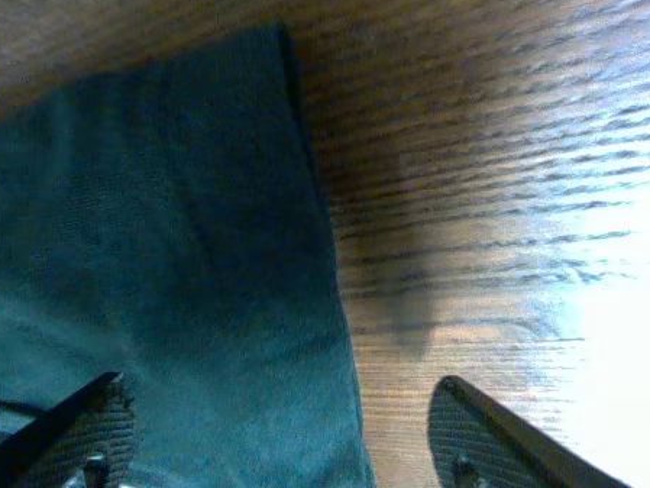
1. What is the Euclidean distance from the gripper fingertips to the green cloth at (76,241), in metres? Return JSON.
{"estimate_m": 0.061}
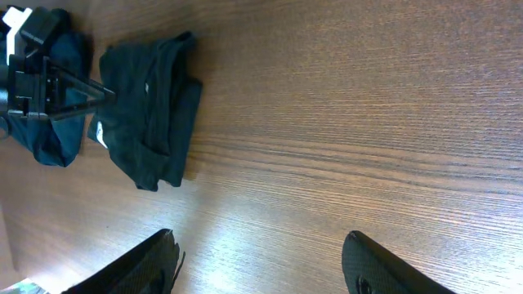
2. What is the Euclidean distance from the gripper fingertips to the small white tag at (99,125), in metres? Return JSON.
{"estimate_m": 0.377}
